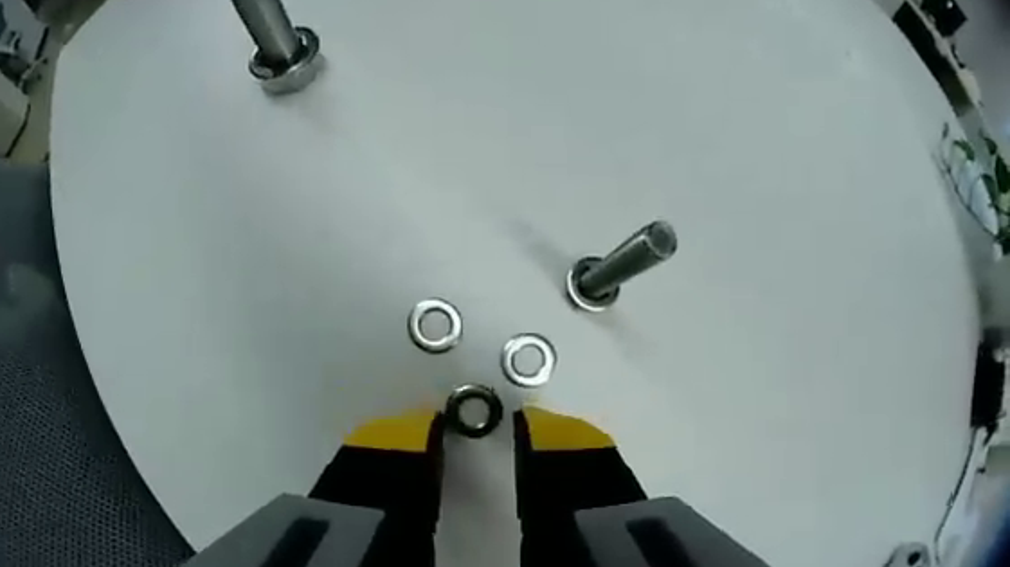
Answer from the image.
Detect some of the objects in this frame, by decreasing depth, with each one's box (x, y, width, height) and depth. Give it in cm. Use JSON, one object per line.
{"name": "silver metal washer", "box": [407, 299, 56, 54], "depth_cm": 13.2}
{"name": "silver metal washer", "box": [500, 333, 56, 54], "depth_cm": 13.2}
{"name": "silver metal bolt", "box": [567, 221, 110, 90], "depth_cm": 11.8}

